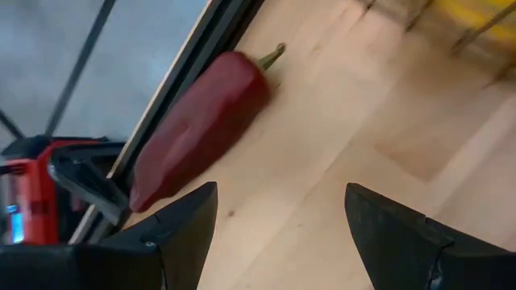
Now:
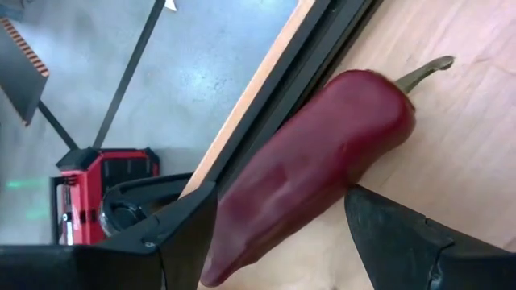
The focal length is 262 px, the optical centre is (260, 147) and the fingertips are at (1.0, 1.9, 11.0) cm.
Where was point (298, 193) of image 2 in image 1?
[196, 137]
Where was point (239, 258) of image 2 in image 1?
[157, 190]
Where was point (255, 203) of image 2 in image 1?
[168, 144]
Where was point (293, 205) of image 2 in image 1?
[192, 145]
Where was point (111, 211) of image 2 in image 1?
[59, 163]
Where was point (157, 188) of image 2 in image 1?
[99, 150]
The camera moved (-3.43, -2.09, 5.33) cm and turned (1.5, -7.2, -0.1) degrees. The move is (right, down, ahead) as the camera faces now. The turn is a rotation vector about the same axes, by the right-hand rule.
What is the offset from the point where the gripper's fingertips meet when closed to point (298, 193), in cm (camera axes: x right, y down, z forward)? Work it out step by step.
In image 1: (196, 137)
Lens distortion: small
Without the rotation = (196, 137) rotated by (-1.5, 7.2, 0.1) degrees = (230, 144)
Parallax in x = 230 - 298 = -68 px
Pixels from centre = 230 - 260 = -30 px
Depth = (focal length * move right - pixels from centre * move ahead) / parallax = (262 * (-3.43) - (-30) * 5.33) / (-68) = (-898.66 - (-159.9)) / (-68) = -738.76 / (-68) = 10.9 cm
Right of the camera = (x - centre x) * depth / focal length = (298 - 260) * 10.9 / 262 = 1.6 cm
Down from the camera = (y - centre y) * depth / focal length = (193 - 147) * 10.9 / 262 = 1.9 cm
From the fingertips = (right, down, depth) - fingertips = (1.6, 1.9, 10.9) - (1.0, 1.9, 11.0) = (0.6, 0.0, -0.1) cm
Between the fingers? yes
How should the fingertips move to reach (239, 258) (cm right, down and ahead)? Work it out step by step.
In image 1: (157, 190)
Lens distortion: small
Without the rotation = (157, 190) rotated by (-1.5, 7.2, 0.1) degrees = (193, 195)
Parallax in y = 195 - 258 = -63 px
Pixels from centre = 195 - 147 = 48 px
Depth = (focal length * move down - pixels from centre * move ahead) / parallax = (262 * (-2.09) - 48 * 5.33) / (-63) = (-547.58 - 255.84) / (-63) = -803.42 / (-63) = 12.8 cm
Right of the camera = (x - centre x) * depth / focal length = (239 - 260) * 12.8 / 262 = -1.0 cm
Down from the camera = (y - centre y) * depth / focal length = (258 - 147) * 12.8 / 262 = 5.4 cm
From the fingertips = (right, down, depth) - fingertips = (-1.0, 5.4, 12.8) - (1.0, 1.9, 11.0) = (-2.0, 3.5, 1.8) cm
Between the fingers? no
